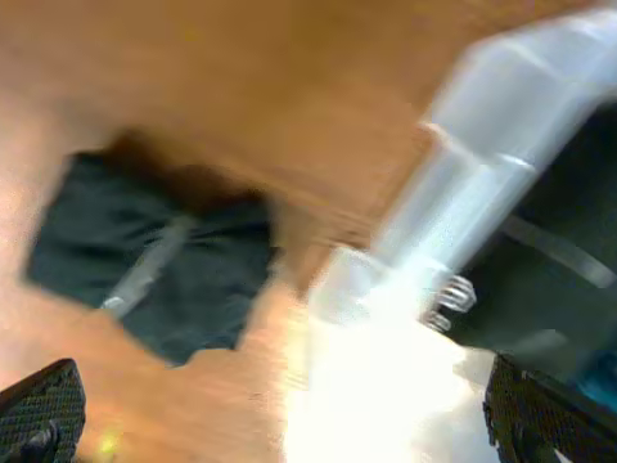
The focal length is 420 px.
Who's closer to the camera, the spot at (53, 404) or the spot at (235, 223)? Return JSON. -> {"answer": "spot at (53, 404)"}
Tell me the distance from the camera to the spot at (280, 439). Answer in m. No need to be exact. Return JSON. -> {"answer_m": 0.39}
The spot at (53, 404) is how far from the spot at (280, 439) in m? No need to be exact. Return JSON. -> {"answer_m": 0.35}
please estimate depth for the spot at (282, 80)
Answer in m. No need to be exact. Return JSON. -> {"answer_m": 0.27}
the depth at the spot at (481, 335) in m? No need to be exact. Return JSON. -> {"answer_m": 0.29}
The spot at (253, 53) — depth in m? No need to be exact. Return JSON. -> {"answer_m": 0.26}
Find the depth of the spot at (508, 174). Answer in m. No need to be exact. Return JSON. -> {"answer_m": 0.31}
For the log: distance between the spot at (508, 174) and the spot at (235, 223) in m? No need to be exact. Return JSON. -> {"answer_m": 0.20}
